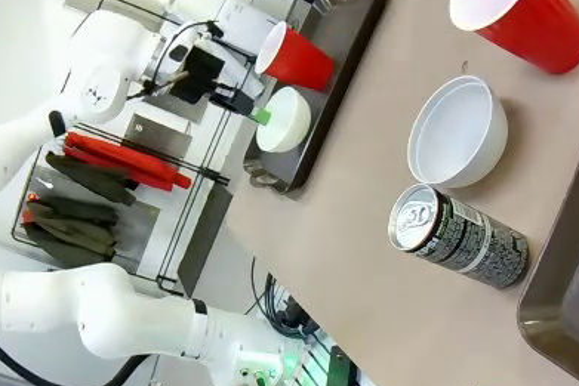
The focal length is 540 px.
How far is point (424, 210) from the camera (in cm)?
37.6
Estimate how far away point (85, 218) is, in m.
4.203
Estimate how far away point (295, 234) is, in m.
0.813
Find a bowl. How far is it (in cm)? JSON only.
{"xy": [458, 133], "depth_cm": 52.9}
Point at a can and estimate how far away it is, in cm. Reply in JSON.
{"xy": [436, 227], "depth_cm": 36.6}
